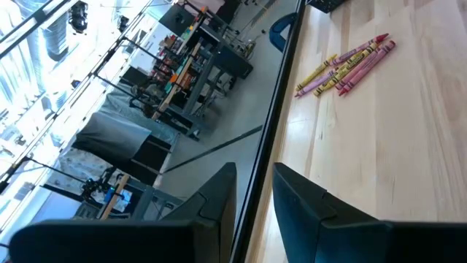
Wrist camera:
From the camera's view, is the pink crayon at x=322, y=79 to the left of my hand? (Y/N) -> N
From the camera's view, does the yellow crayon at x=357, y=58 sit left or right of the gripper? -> right
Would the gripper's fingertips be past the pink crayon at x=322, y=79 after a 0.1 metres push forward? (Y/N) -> N
